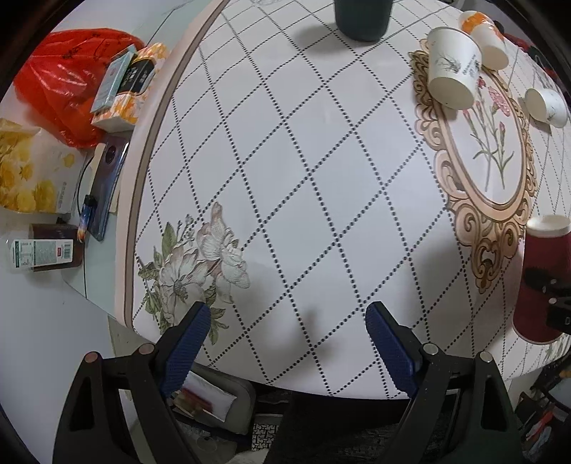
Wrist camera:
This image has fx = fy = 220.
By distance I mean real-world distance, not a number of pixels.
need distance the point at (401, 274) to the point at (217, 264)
roughly 174 mm

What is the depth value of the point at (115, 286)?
roughly 244 mm

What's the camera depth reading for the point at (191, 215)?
roughly 213 mm

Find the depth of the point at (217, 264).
roughly 207 mm

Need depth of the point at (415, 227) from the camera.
roughly 174 mm

